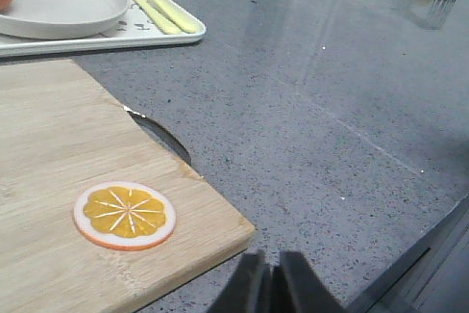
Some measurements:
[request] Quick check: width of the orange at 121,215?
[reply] around 5.7 centimetres
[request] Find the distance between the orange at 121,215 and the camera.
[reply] around 28.1 centimetres
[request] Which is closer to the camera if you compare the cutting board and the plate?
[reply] the cutting board
